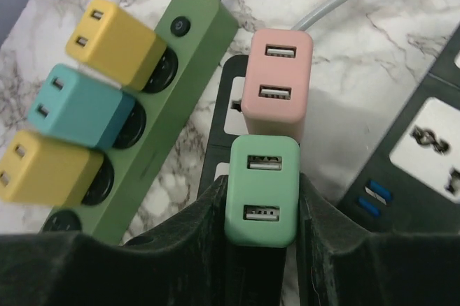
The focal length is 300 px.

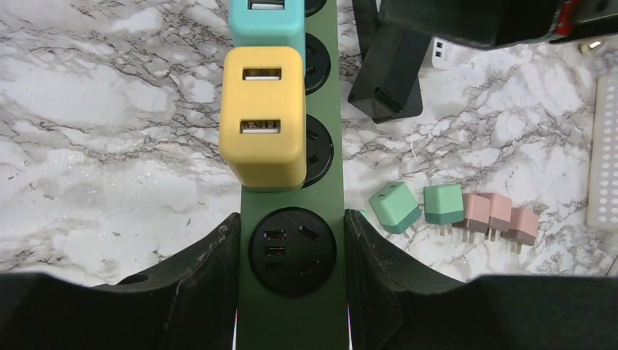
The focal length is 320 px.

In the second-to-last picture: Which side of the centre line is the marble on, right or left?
right
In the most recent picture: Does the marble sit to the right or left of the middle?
left
